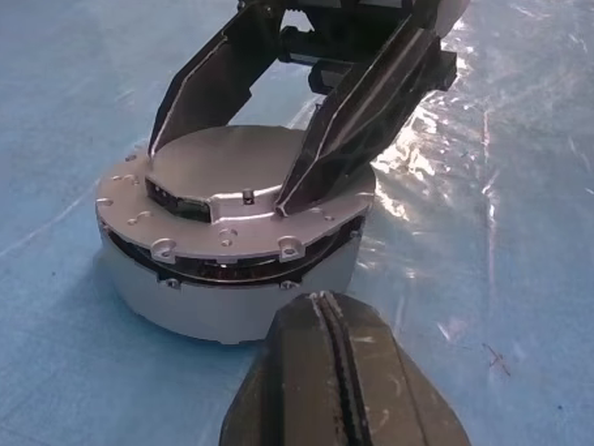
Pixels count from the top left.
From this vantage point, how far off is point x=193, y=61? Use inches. 7.3
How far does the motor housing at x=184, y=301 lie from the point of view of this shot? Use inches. 5.8
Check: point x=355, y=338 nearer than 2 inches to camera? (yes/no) No.
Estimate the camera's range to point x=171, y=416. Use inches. 5.8
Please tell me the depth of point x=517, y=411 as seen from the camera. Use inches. 6.3
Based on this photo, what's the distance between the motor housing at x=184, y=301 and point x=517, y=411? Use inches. 4.3
